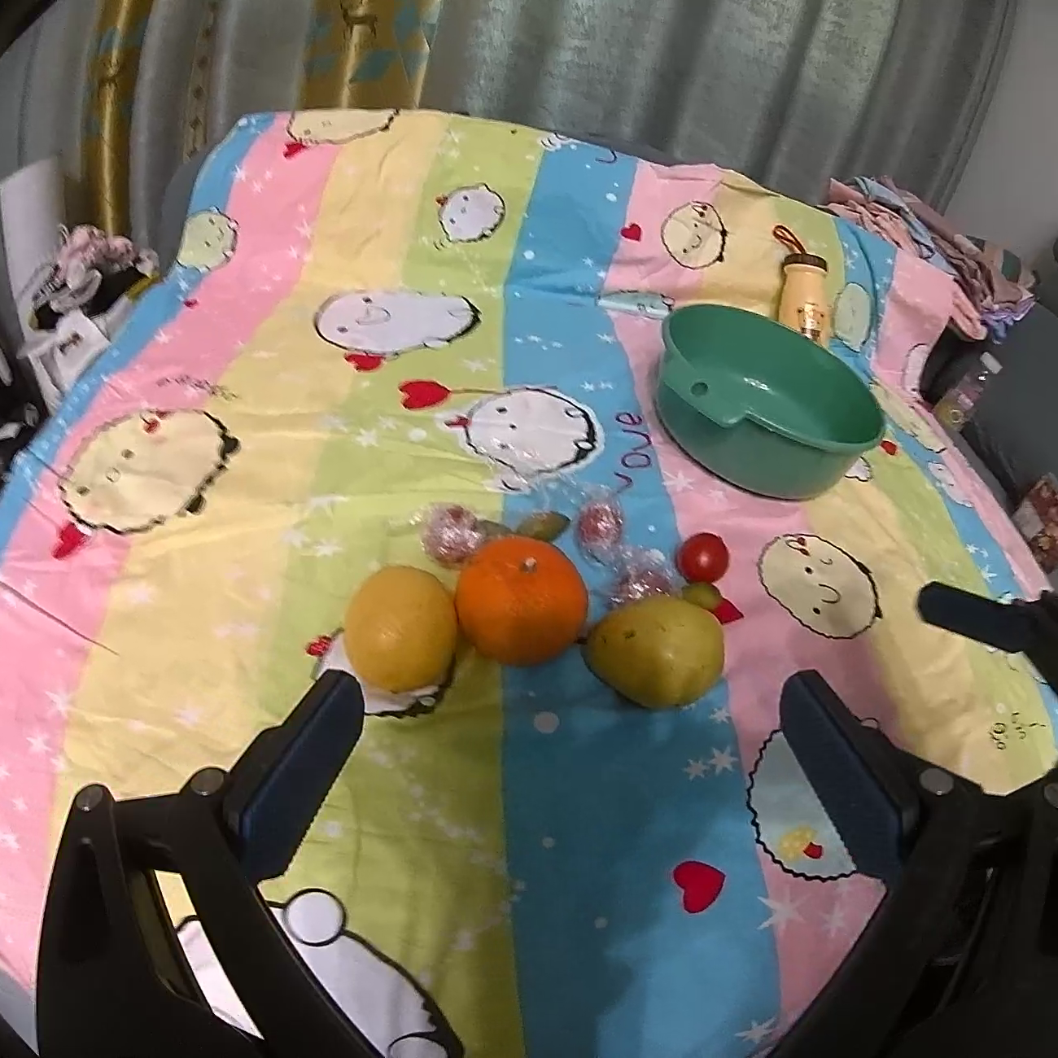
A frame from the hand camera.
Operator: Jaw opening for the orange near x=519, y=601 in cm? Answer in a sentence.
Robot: That'd be about 6.2 cm.
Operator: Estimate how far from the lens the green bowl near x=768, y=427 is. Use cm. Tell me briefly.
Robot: 30.7 cm from the camera.
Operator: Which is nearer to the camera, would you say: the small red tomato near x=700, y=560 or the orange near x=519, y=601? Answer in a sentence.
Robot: It's the orange.
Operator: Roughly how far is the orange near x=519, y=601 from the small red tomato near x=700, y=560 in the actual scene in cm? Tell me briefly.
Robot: 12.2 cm
